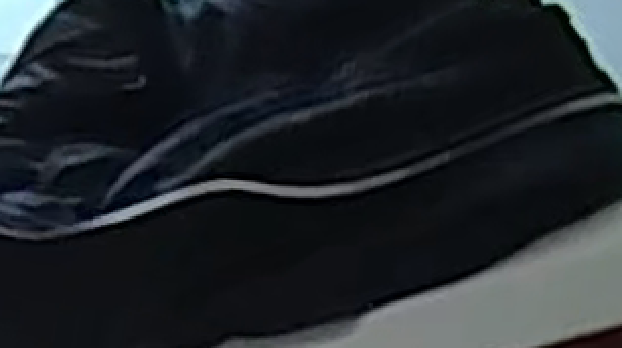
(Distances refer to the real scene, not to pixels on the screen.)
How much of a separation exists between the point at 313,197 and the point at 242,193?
0.082 ft

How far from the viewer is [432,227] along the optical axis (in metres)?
0.495

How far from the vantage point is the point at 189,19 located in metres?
0.548

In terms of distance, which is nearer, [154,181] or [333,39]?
[154,181]

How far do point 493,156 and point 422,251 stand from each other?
4.4 centimetres

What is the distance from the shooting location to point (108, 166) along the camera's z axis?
50.1 cm

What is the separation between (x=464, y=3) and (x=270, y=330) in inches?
5.58

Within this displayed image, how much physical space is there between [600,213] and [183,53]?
0.155m

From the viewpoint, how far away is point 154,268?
1.555 ft

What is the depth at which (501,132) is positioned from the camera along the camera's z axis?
20.37 inches

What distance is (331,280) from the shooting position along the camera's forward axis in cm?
49.0

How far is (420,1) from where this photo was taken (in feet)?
1.774

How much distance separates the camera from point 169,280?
1.568ft

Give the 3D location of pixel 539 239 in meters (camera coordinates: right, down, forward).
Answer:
(0.076, 0.022, 0.502)

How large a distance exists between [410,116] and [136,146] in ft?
0.307

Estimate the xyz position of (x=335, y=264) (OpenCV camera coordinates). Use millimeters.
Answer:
(8, 30, 489)

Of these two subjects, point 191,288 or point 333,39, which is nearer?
point 191,288

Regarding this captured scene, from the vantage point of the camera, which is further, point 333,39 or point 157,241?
point 333,39

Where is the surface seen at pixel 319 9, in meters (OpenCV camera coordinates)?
(0.003, -0.060, 0.543)

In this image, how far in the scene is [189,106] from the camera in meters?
0.515

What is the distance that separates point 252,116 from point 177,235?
55 millimetres
